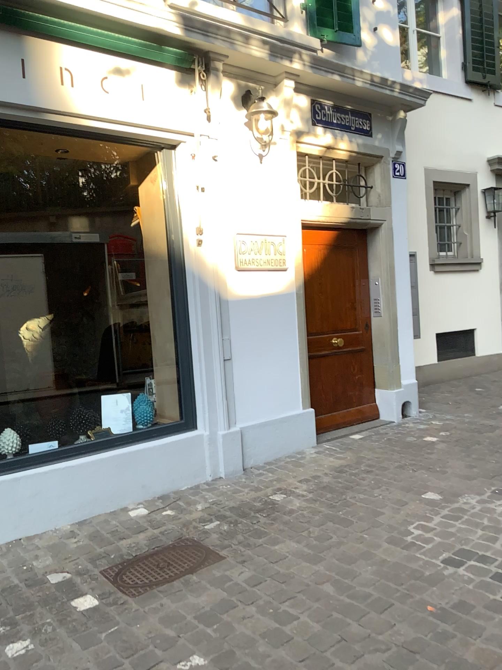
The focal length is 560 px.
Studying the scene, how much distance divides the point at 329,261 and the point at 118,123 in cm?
216

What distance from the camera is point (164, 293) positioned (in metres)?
4.38

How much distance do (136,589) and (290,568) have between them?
0.75m

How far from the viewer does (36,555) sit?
304 centimetres

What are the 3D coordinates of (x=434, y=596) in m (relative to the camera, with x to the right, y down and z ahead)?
(0.80, 1.16, 2.42)

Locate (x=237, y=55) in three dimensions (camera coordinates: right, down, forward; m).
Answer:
(-0.08, -1.85, 3.79)

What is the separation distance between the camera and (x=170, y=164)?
12.6 ft

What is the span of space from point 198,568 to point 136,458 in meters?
0.95

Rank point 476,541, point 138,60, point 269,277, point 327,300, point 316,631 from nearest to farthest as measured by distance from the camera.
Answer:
point 316,631 → point 476,541 → point 138,60 → point 269,277 → point 327,300

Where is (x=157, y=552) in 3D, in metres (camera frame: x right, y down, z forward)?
(-0.50, 1.21, 3.01)

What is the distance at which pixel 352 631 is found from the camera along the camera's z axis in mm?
2209

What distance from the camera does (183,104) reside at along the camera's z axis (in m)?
3.76

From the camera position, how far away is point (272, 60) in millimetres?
3975

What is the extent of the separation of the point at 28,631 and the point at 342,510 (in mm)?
1865

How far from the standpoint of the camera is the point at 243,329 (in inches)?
162

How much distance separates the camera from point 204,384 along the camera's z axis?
156 inches

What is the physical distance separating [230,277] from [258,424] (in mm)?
1102

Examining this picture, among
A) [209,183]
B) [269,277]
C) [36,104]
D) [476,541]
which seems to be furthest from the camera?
[269,277]

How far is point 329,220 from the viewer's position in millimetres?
4637

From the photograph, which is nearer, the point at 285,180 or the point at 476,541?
the point at 476,541

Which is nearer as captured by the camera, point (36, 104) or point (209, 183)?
point (36, 104)

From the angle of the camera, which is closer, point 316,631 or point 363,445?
point 316,631

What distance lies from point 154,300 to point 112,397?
2.79 feet
